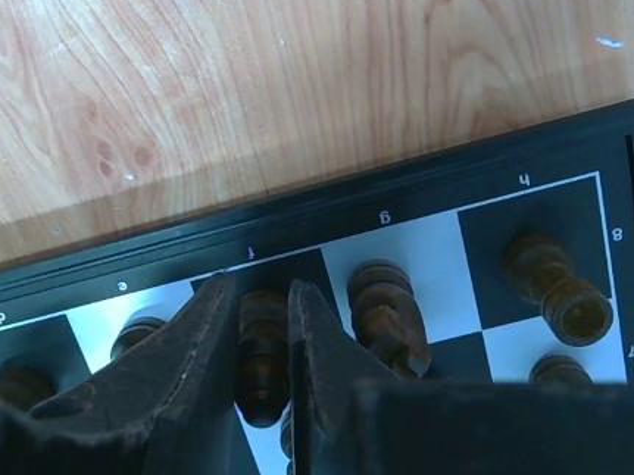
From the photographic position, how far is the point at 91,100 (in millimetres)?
168

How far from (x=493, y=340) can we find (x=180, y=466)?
4.68 inches

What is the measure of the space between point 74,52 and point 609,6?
141 mm

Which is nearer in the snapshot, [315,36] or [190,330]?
[190,330]

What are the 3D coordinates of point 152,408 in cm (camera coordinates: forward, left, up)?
(7.5, 2.0, -2.0)

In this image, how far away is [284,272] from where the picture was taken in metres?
0.165

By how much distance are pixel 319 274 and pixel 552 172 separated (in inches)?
2.49

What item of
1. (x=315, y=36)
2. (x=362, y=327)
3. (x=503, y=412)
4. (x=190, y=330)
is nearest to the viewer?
(x=503, y=412)

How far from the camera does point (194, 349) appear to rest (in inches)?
3.89

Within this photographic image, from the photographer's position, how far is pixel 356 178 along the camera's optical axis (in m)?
0.158

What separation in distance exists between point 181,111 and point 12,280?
64 millimetres

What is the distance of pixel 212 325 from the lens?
4.33 inches

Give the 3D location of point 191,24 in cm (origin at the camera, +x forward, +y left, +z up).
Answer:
(16.2, 3.3, 5.6)

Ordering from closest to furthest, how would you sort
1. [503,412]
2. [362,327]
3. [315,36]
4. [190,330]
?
1. [503,412]
2. [190,330]
3. [362,327]
4. [315,36]

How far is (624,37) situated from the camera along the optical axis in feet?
0.547

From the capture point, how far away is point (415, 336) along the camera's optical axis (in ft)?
0.461

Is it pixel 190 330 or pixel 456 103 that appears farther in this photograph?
pixel 456 103

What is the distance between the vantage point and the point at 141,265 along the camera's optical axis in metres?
0.163

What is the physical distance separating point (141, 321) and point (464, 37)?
11.4 centimetres

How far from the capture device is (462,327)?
17.2 centimetres

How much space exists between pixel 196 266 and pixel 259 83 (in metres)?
0.052

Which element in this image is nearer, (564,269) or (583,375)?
(564,269)

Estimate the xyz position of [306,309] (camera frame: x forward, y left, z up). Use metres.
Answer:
(0.117, 0.002, -0.013)
